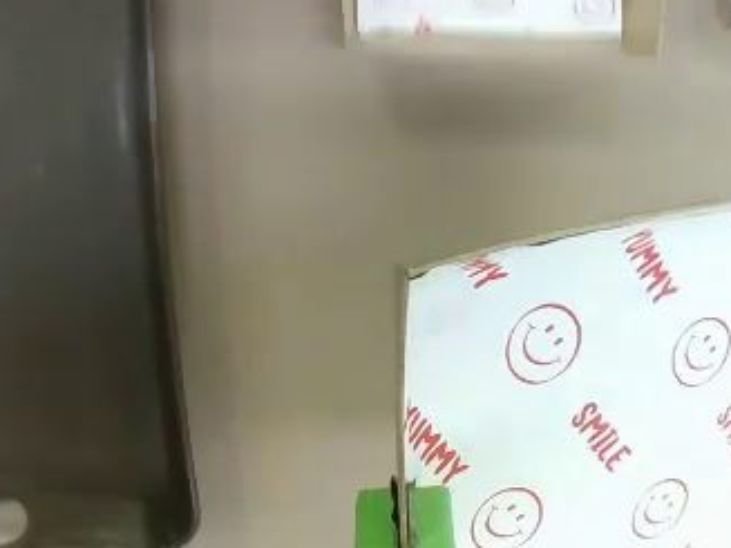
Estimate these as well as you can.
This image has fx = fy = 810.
What depth would a depth sensor at the camera report for the paper-lined cardboard box @ x=665, y=423? Answer: 16.6 centimetres
Determine whether point x=300, y=97 is positioned at a distance of less than 10 centimetres from the camera. Return a boolean. Answer: false
distance camera point x=405, y=508 Answer: 13.2 centimetres
